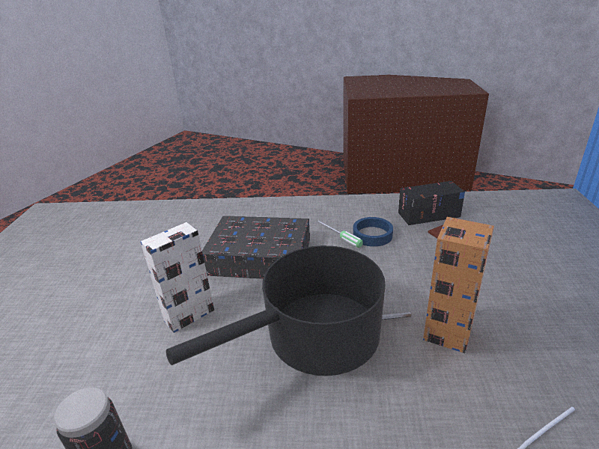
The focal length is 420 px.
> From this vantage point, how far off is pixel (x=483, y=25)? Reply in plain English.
The z-distance from the camera to pixel (x=483, y=25) is 2.465 m.
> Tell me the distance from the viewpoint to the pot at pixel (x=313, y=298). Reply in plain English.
Judging by eye, the pot at pixel (x=313, y=298) is 0.822 m from the camera.
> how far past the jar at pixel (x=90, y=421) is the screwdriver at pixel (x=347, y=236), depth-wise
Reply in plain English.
Depth-wise, the screwdriver at pixel (x=347, y=236) exceeds the jar at pixel (x=90, y=421) by 0.481 m.
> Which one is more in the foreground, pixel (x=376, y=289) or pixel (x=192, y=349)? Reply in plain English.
Of pixel (x=376, y=289) and pixel (x=192, y=349), the camera is closer to pixel (x=192, y=349).
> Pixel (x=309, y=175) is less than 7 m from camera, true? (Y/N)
Y.
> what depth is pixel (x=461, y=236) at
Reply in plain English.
Along the camera's viewing axis, pixel (x=461, y=236) is 0.616 m out.
